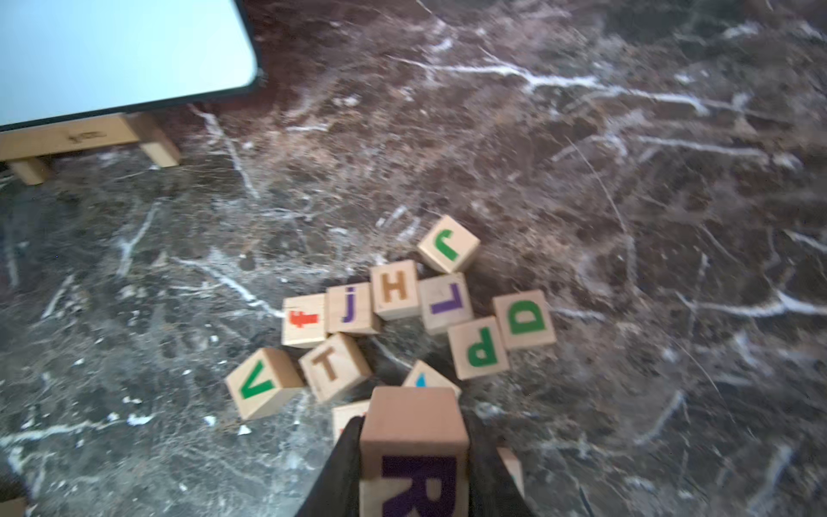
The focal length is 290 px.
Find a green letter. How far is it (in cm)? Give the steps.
Pixel: (523, 306)
Edge pixels: (508, 319), (541, 313)
Apparent span = sqrt((541 - 508)**2 + (319 - 313)**2) = 34 px
Real span ~ 2.0 cm
Distance = focal length * real span / apparent span = 290 * 2.0 / 34 = 17.1 cm
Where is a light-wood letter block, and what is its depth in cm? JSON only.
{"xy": [262, 383], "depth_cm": 18.2}
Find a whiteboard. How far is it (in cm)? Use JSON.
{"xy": [90, 56], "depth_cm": 22.1}
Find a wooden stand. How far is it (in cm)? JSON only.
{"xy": [110, 130], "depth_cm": 23.7}
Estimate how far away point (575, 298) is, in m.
0.202
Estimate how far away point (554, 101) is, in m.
0.255
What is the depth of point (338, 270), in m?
0.232
